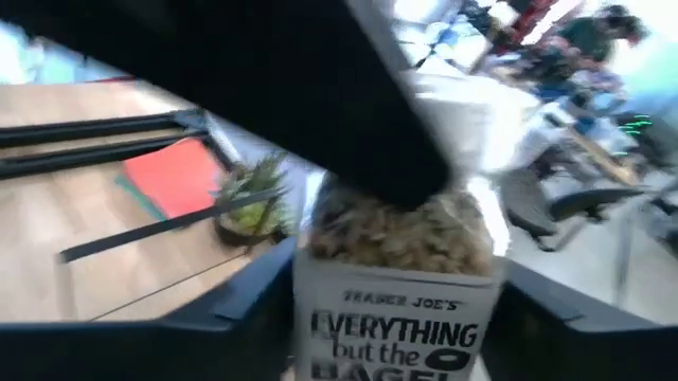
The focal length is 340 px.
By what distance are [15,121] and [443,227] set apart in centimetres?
65.5

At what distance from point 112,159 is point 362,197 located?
0.585 m

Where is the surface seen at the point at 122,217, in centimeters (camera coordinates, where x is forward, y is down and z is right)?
(47.3, 3.7, -31.1)

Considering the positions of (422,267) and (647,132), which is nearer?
(422,267)

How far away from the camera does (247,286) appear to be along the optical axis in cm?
7.1

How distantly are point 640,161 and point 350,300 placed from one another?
3.592 m

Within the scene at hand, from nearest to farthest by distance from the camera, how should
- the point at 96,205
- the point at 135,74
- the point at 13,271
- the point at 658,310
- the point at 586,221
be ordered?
the point at 135,74 < the point at 13,271 < the point at 96,205 < the point at 586,221 < the point at 658,310

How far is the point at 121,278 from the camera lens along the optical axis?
0.422m

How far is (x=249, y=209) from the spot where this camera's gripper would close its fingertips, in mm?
408

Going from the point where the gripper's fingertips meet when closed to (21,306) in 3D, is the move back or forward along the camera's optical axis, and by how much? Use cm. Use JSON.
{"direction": "forward", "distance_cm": 25.0}

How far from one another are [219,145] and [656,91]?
3.431 meters

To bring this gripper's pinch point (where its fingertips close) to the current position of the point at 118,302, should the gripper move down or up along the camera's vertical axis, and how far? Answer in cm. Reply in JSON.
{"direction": "down", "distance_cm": 11.4}

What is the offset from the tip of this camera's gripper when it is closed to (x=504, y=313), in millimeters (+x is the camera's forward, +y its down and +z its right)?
(-35, 8, 24)

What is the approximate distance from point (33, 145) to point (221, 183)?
10.67 inches

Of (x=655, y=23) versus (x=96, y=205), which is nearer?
(x=96, y=205)

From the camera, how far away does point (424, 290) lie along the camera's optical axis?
6.3cm

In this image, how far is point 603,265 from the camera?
9.851 feet

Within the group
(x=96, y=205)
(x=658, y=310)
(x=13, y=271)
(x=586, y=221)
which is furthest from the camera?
(x=658, y=310)

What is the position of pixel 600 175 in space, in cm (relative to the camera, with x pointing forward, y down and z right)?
(231.3, -10.9, 172.9)

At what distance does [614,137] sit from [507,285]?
3.276 metres

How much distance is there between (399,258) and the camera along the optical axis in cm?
6.2

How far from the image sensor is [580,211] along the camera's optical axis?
1.233 m

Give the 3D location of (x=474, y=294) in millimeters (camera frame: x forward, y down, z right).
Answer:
(65, 20, 24)

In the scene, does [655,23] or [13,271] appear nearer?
[13,271]

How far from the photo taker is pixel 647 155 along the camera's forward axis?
2733 millimetres

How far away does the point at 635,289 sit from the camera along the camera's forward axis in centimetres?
298.9

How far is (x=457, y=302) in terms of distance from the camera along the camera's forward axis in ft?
0.213
